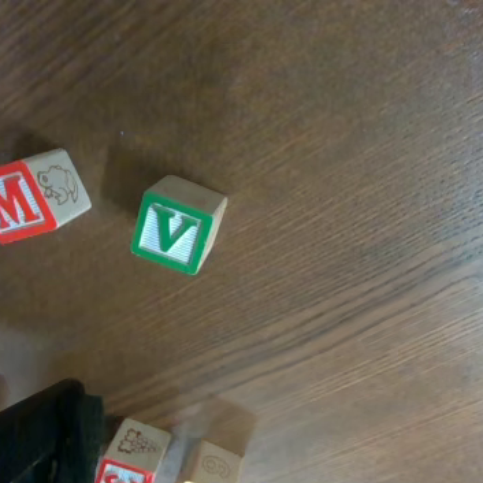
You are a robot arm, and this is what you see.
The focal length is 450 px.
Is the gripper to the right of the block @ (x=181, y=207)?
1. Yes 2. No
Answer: 1.
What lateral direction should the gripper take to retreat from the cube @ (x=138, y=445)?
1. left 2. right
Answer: 2.
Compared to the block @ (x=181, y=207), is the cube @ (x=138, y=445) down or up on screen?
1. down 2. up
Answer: 1.
